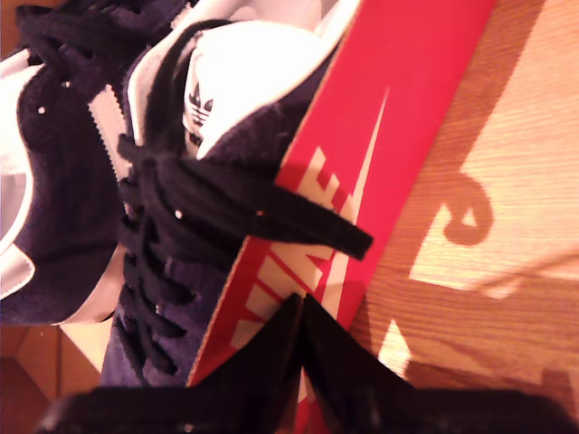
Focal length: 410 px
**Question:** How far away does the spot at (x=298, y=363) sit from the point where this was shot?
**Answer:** 110 millimetres.

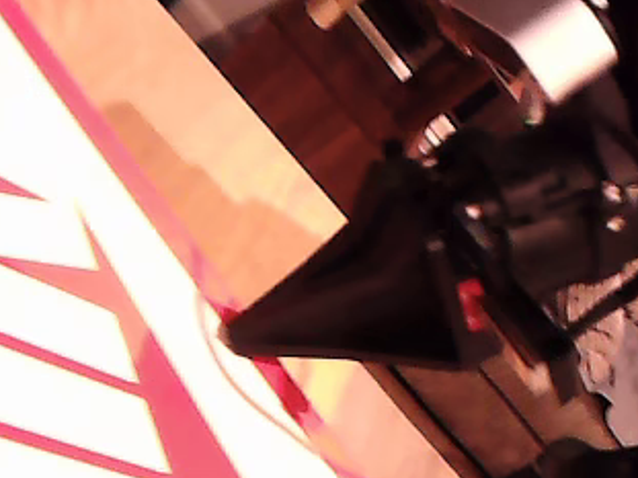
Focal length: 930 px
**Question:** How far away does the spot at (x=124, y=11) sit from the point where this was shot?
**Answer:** 641 millimetres.

